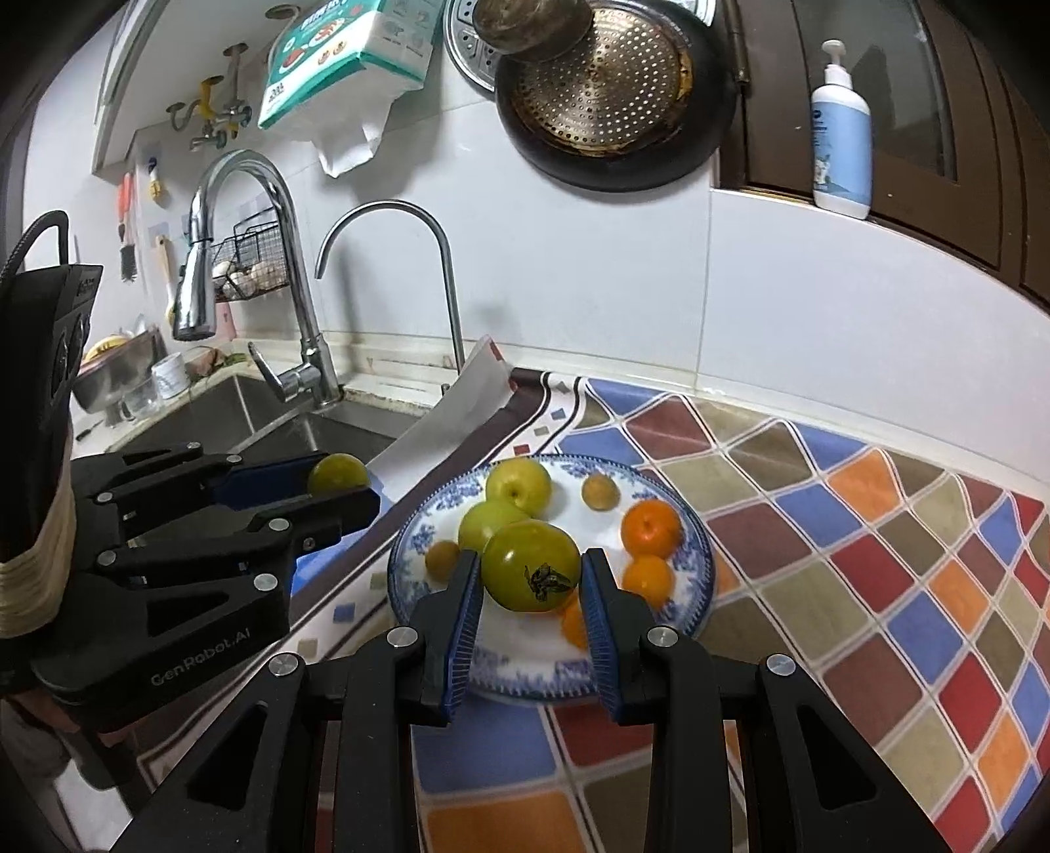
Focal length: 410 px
Of the plate and the yellow-green tomato at (530, 563), the shallower in depth is the yellow-green tomato.
The vector from the plate at (523, 655) to the yellow-green tomato at (530, 563) has a length of 12.8 cm.
